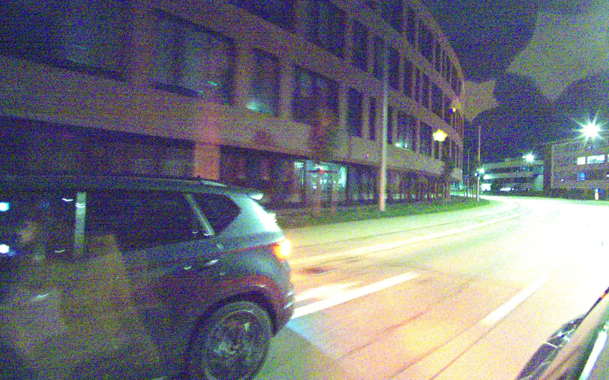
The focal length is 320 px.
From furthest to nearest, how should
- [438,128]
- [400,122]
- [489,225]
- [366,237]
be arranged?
[438,128], [400,122], [489,225], [366,237]

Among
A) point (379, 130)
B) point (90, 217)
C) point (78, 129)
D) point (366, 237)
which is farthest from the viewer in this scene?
point (379, 130)

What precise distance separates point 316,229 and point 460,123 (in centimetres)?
3903

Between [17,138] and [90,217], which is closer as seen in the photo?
[90,217]

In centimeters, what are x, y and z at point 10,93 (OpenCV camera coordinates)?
(-827, -263, 875)

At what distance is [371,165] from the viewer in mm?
24551

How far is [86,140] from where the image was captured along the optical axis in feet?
37.8

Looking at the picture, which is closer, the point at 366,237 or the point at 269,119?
the point at 366,237

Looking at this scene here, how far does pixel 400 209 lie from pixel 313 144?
7.03 metres

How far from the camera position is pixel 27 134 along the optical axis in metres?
10.4

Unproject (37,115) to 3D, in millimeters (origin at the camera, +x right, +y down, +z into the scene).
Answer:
(-8417, -2269, 9834)

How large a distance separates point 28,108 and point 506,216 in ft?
67.4

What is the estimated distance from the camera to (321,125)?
13739 millimetres

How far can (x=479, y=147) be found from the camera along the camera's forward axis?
139 feet

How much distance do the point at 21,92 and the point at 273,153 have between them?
1061 cm

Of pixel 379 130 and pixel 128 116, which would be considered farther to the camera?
pixel 379 130

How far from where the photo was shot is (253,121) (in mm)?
14132

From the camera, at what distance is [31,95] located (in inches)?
356

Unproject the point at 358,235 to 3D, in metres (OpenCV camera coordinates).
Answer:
(1.49, 1.20, 8.75)

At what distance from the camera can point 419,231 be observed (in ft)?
33.2

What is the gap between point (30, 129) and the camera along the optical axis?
1054 cm

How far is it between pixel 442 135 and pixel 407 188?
22.9 ft

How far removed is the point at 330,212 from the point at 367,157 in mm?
7229
